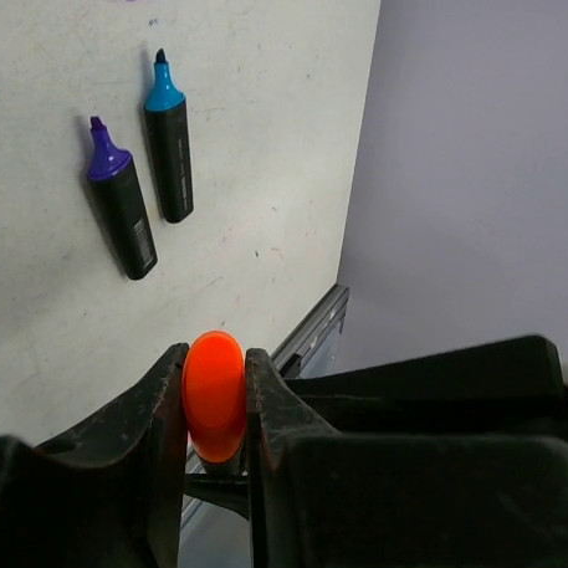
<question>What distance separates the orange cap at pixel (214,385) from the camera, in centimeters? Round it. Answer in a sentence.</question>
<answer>The camera sees the orange cap at pixel (214,385) at a depth of 12 centimeters.</answer>
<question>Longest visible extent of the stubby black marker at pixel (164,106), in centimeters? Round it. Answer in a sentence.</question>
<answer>End to end, the stubby black marker at pixel (164,106) spans about 10 centimeters.</answer>
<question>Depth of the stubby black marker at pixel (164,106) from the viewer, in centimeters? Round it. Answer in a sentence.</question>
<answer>The stubby black marker at pixel (164,106) appears at a camera distance of 26 centimeters.</answer>
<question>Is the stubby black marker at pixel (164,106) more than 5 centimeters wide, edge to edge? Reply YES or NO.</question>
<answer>NO</answer>
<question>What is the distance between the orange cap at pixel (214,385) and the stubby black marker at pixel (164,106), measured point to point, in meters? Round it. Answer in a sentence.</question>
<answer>distance from the orange cap at pixel (214,385) to the stubby black marker at pixel (164,106) is roughly 0.19 meters</answer>
